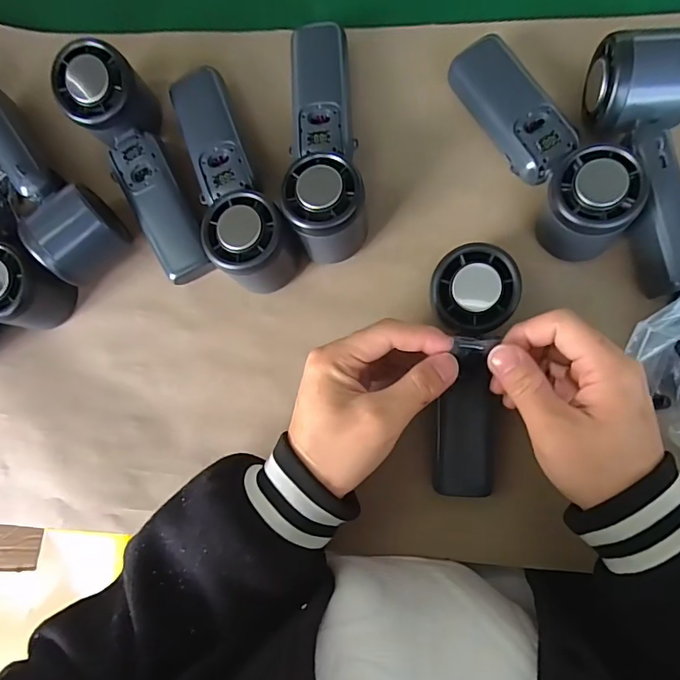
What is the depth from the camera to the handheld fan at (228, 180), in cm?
34.5
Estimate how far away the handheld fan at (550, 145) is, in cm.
32.0
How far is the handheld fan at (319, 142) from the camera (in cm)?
33.7
